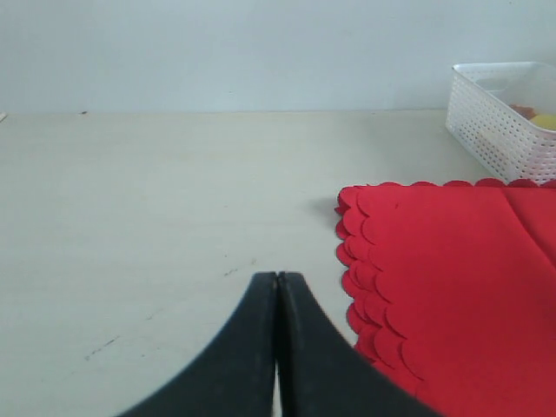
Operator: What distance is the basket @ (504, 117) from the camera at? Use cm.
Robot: Maybe 50.3 centimeters.
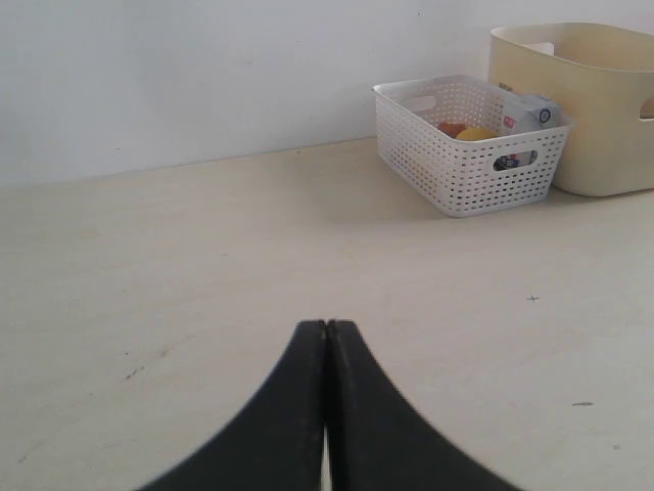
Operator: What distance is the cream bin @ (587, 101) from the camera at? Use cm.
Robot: Maybe 52.1 centimeters.
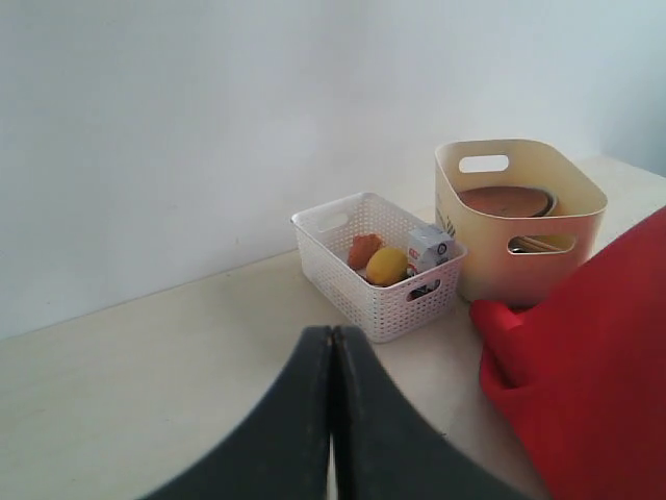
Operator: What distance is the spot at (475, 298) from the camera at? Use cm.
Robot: Maybe 66.8 centimeters.
